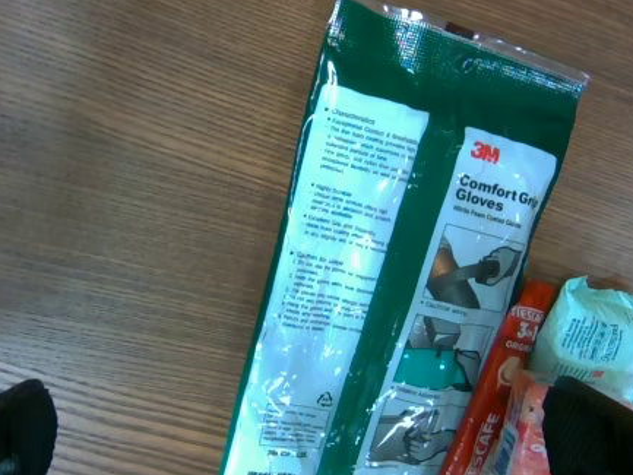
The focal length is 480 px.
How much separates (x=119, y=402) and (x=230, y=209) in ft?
0.380

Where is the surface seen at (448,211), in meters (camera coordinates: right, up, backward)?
(0.064, 0.013, -0.233)

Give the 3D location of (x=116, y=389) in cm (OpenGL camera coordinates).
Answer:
(-10.3, -7.8, -24.0)

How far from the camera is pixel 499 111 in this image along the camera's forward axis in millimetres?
234

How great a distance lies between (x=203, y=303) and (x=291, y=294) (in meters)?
0.046

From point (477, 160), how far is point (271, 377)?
14.7cm

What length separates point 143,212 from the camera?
22.8 cm

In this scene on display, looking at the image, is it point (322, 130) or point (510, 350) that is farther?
point (510, 350)

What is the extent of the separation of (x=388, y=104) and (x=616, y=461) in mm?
181

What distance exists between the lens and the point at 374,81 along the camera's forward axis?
8.69 inches

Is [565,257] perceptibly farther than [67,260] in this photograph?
Yes

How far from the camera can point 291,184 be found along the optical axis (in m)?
0.225

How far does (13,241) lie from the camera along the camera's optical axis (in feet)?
0.723

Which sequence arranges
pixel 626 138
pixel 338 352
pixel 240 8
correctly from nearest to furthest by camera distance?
pixel 240 8
pixel 338 352
pixel 626 138

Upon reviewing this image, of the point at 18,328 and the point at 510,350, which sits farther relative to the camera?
the point at 510,350

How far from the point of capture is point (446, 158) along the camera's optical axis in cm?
22.9

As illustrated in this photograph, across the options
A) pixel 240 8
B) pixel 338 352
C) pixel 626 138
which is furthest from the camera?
pixel 626 138

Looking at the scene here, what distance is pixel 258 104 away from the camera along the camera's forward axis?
228 millimetres

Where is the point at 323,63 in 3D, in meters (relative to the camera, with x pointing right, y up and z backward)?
(0.003, 0.081, -0.220)

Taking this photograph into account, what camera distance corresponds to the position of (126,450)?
9.71 inches

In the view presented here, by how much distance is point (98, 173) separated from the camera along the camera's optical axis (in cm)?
22.1

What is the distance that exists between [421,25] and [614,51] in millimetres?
112

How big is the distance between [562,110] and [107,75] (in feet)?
0.738
